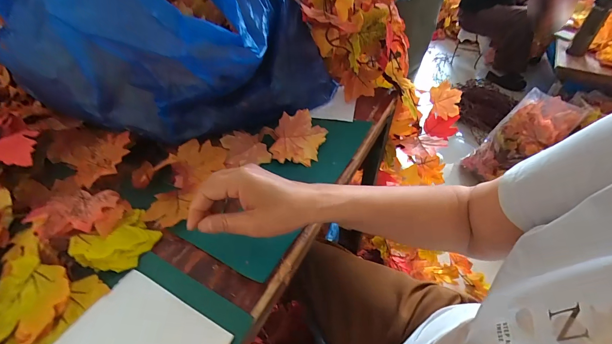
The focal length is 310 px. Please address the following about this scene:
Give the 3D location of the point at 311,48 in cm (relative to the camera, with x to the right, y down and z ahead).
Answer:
(0.9, -22.4, 56.3)

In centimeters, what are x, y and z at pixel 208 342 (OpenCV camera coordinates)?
(-9.3, 16.4, 29.7)

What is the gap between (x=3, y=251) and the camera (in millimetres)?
353

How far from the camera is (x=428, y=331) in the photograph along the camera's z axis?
430 millimetres

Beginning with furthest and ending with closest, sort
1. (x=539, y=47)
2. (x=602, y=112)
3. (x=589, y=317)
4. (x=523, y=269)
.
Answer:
(x=539, y=47)
(x=602, y=112)
(x=523, y=269)
(x=589, y=317)

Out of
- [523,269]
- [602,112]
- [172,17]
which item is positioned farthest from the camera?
[602,112]

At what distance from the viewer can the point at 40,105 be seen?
0.484 metres

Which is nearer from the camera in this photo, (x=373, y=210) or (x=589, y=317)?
(x=589, y=317)

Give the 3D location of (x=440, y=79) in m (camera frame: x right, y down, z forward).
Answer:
(0.937, -0.644, 2.161)

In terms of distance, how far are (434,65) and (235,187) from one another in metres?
2.297

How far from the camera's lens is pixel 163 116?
0.402 m

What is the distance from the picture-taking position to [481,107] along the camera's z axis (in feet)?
5.671

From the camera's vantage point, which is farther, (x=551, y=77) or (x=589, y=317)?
(x=551, y=77)

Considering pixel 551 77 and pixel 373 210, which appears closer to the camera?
pixel 373 210

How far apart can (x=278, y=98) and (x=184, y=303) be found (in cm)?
30.9

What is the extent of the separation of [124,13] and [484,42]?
2383mm

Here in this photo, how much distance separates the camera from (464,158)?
58.18 inches

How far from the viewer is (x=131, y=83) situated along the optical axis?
0.409m

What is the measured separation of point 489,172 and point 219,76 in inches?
50.57

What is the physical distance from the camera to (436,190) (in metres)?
0.370

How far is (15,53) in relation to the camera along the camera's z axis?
452 mm

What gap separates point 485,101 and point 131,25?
1.867 meters

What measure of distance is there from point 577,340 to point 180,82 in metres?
0.441
